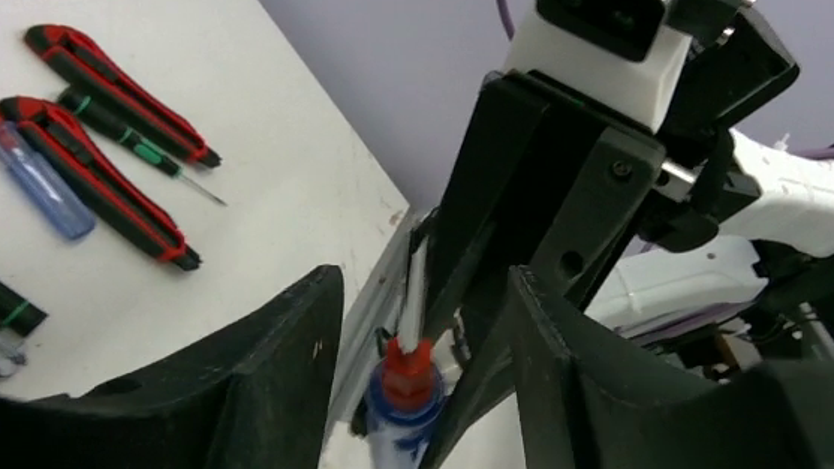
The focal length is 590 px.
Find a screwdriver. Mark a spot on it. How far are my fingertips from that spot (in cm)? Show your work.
Where the fingertips would meet: pixel (422, 277), depth ≈ 14.9 cm
Screwdriver: pixel (98, 116), depth ≈ 41.4 cm
Forward = object depth - fingertip depth = 41.4 - 14.9 = 26.5 cm
Right of the fingertips ≈ -24.3 cm
Down from the fingertips ≈ -8.6 cm
Distance = √(forward² + right² + down²) = √(26.5² + (-24.3)² + (-8.6)²) = 37.0 cm
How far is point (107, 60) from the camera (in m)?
0.44
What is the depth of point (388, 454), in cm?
17.8
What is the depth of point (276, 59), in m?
0.68
